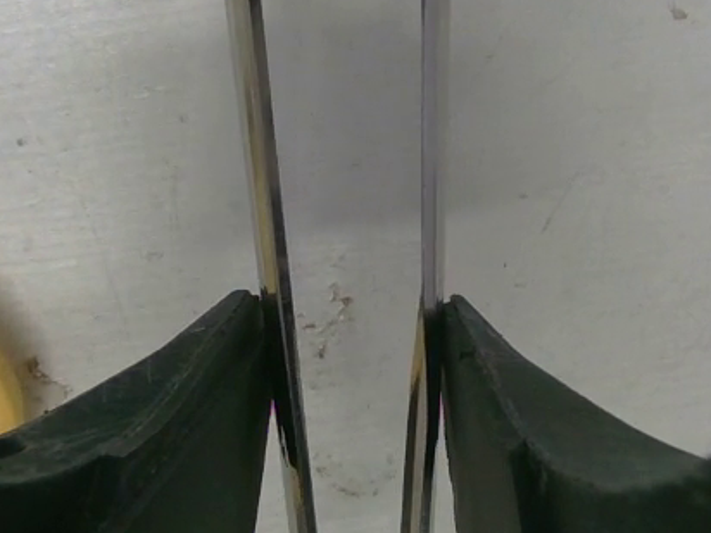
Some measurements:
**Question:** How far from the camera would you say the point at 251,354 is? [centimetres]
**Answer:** ~12.2 cm

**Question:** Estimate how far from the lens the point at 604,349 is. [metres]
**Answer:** ~0.215 m

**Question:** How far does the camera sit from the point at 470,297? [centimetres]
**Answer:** ~20.2 cm

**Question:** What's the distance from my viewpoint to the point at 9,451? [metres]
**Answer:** ~0.075 m

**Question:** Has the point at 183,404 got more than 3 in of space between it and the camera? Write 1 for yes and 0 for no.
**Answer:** 1

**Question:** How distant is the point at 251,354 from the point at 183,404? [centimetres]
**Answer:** ~3.2 cm

